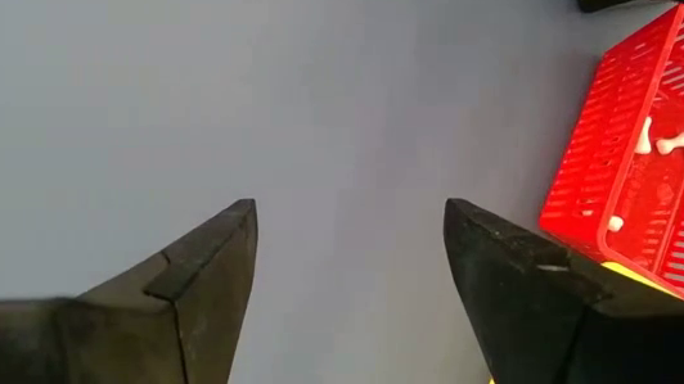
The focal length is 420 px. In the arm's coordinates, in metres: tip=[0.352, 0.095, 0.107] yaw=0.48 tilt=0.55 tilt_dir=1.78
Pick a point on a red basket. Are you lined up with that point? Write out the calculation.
Red basket: at (622, 166)
Going straight down, the gripper lands at: (298, 222)
Error right in the image ≈ 0.148 m
Error up in the image ≈ 0.027 m
Image right, in the arm's axes = (cos(yaw), sin(yaw)) = (cos(0.48), sin(0.48)) = (0.887, 0.462)
Image up, in the arm's axes = (-sin(yaw), cos(yaw)) = (-0.462, 0.887)
Move = error right * image right + error up * image up = 0.148 * (0.887, 0.462) + 0.027 * (-0.462, 0.887) = (0.119, 0.092) m
New position = tip + move = (0.352, 0.095) + (0.119, 0.092) = (0.471, 0.187) m
Length of the move = sqrt(0.119^2 + 0.092^2) = 0.150 m
Lined up (within 0.02 m)? 0.150 >= 0.02, so no
